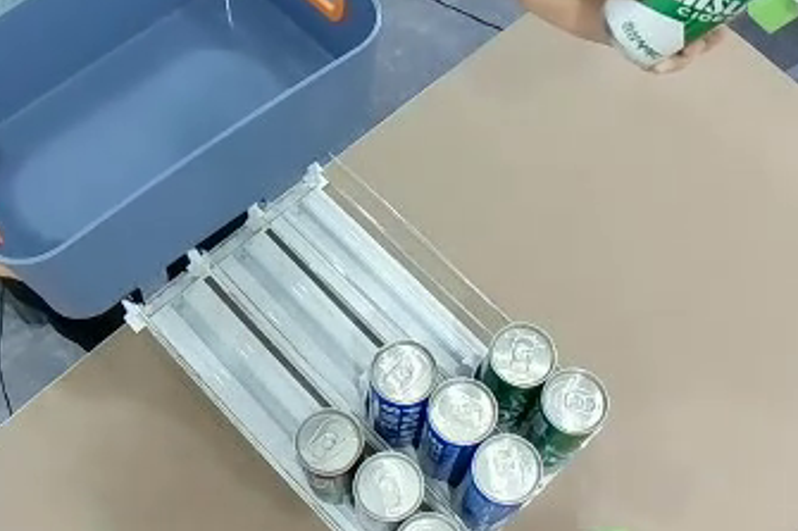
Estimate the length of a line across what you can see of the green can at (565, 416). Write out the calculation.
Real span ≈ 5.0 cm
Edge pixels: (542, 393), (589, 440)
Apparent span = sqrt((589 - 542)^2 + (440 - 393)^2) = 66 px
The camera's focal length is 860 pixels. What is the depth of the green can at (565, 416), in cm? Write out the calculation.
Distance from the camera = focal length * real span / apparent span = 860 * 5.0 / 66 = 65.2 cm
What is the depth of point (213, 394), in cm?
76.4
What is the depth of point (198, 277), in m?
0.810
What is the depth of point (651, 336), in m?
0.792
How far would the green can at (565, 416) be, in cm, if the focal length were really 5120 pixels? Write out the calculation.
Distance from the camera = focal length * real span / apparent span = 5120 * 5.0 / 66 = 387.9 cm
